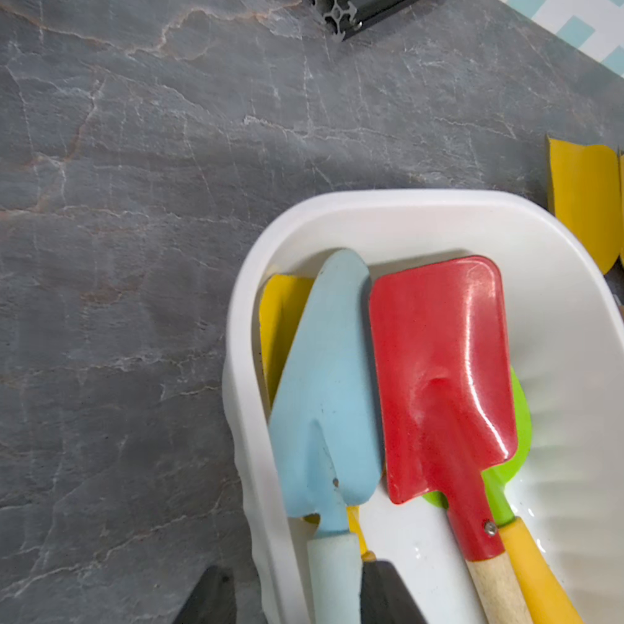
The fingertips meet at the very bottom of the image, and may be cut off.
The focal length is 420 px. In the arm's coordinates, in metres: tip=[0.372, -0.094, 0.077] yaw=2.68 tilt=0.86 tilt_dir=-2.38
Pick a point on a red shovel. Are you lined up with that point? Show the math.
Red shovel: at (439, 355)
Where the gripper would land, going straight down: (284, 589)
Gap right in the picture: about 0.083 m
Gap up in the picture: about 0.075 m
Picture right, in the arm's axes = (cos(yaw), sin(yaw)) = (cos(2.68), sin(2.68)) = (-0.895, 0.445)
Picture up, in the arm's axes = (-sin(yaw), cos(yaw)) = (-0.445, -0.895)
Move = gap right * picture right + gap up * picture up = 0.083 * (-0.895, 0.445) + 0.075 * (-0.445, -0.895) = (-0.108, -0.030) m
Target = tip + move = (0.372, -0.094) + (-0.108, -0.030) = (0.264, -0.124) m
Length of the move = sqrt((-0.108)^2 + (-0.030)^2) = 0.112 m
Lined up (within 0.02 m)? 0.112 >= 0.02, so no
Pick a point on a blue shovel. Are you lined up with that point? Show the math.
Blue shovel: at (326, 380)
Where the gripper would land, going straight down: (284, 589)
Gap right in the picture: about 0.028 m
Gap up in the picture: about 0.059 m
Picture right, in the arm's axes = (cos(yaw), sin(yaw)) = (cos(2.68), sin(2.68)) = (-0.895, 0.445)
Picture up, in the arm's axes = (-sin(yaw), cos(yaw)) = (-0.445, -0.895)
Move = gap right * picture right + gap up * picture up = 0.028 * (-0.895, 0.445) + 0.059 * (-0.445, -0.895) = (-0.051, -0.040) m
Target = tip + move = (0.372, -0.094) + (-0.051, -0.040) = (0.321, -0.134) m
Length of the move = sqrt((-0.051)^2 + (-0.040)^2) = 0.065 m
Lined up (within 0.02 m)? 0.065 >= 0.02, so no
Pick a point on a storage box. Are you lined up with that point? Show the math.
Storage box: at (399, 204)
Where the gripper would land, going straight down: (284, 589)
Gap right in the picture: about 0.043 m
Gap up in the picture: about 0.112 m
Picture right, in the arm's axes = (cos(yaw), sin(yaw)) = (cos(2.68), sin(2.68)) = (-0.895, 0.445)
Picture up, in the arm's axes = (-sin(yaw), cos(yaw)) = (-0.445, -0.895)
Move = gap right * picture right + gap up * picture up = 0.043 * (-0.895, 0.445) + 0.112 * (-0.445, -0.895) = (-0.088, -0.081) m
Target = tip + move = (0.372, -0.094) + (-0.088, -0.081) = (0.284, -0.175) m
Length of the move = sqrt((-0.088)^2 + (-0.081)^2) = 0.120 m
Lined up (within 0.02 m)? 0.120 >= 0.02, so no
